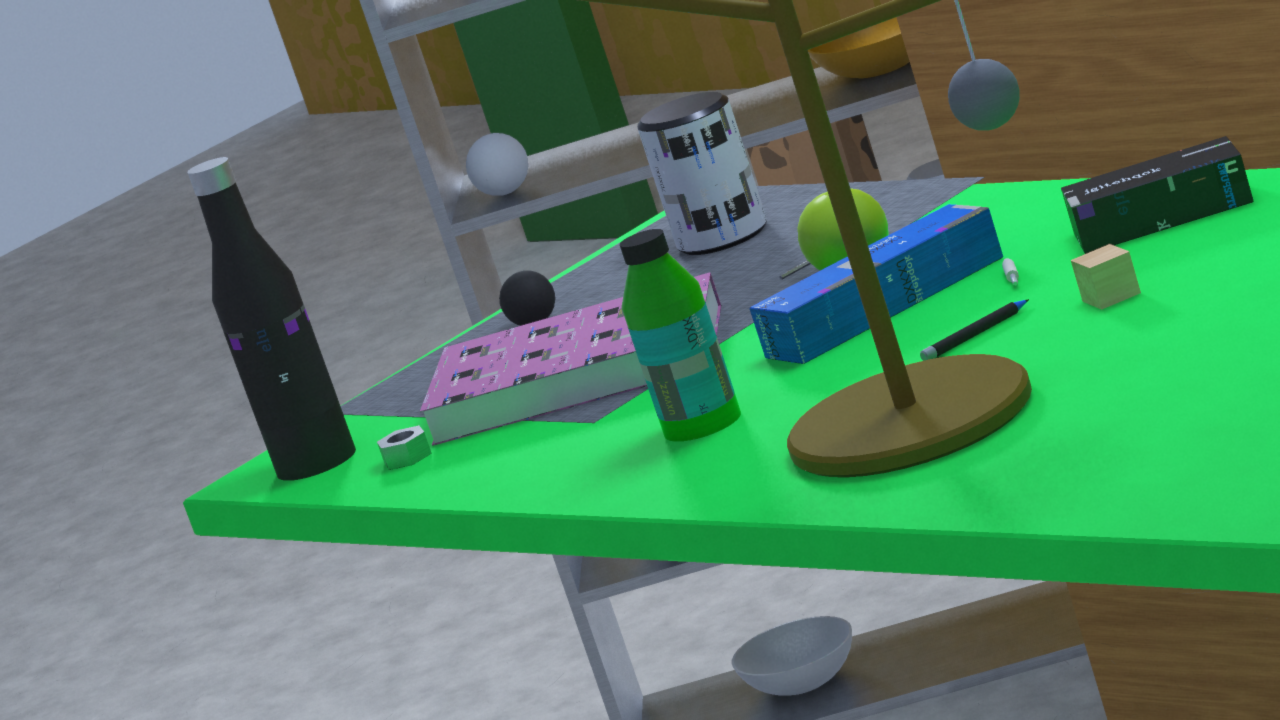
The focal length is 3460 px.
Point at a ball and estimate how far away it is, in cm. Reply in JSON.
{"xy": [527, 297], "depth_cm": 261.5}
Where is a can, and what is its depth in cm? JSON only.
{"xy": [702, 173], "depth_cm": 265.1}
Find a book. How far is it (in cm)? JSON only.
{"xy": [538, 369], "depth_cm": 243.2}
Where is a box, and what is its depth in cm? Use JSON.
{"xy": [901, 273], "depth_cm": 238.5}
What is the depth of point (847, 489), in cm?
209.4
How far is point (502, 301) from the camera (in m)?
2.63
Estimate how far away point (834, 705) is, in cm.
383.1
